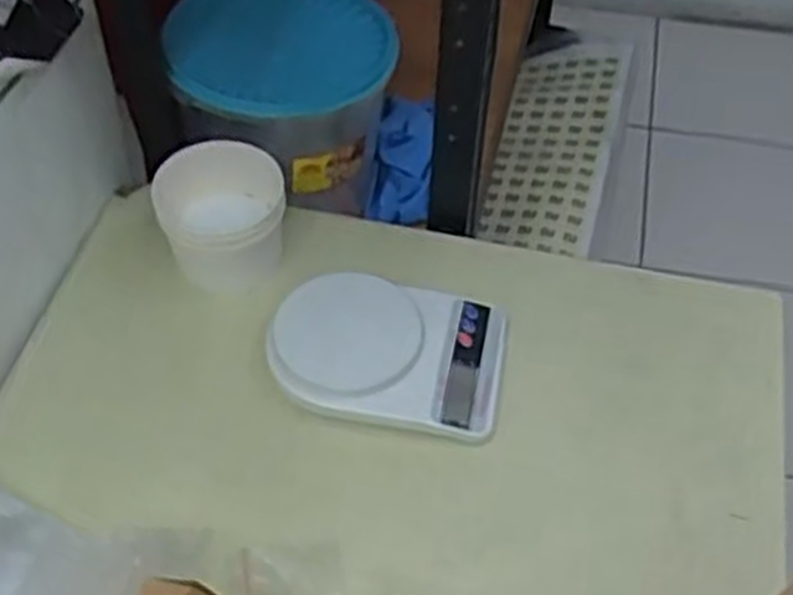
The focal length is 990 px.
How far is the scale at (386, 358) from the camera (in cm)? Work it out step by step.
Edge pixels: (267, 328), (502, 371)
True size ≈ 18.6 cm
Size in the image = sqrt((502 - 267)^2 + (371 - 328)^2) = 239 px
Depth = focal length * true size / size in the image = 990 * 18.6 / 239 = 77.0 cm
